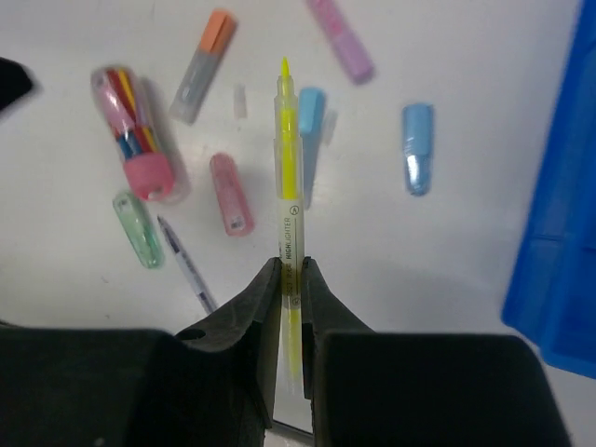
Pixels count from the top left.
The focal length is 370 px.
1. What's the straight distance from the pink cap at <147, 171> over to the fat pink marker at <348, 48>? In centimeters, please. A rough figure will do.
22cm.
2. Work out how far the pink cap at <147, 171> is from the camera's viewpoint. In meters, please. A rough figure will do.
0.35m.
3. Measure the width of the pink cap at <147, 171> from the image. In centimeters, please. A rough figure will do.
4cm.
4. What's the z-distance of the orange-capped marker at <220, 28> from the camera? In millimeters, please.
359mm.
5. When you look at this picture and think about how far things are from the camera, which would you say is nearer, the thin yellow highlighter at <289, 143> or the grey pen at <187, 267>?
The thin yellow highlighter.
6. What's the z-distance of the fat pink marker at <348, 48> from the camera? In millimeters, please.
343mm.
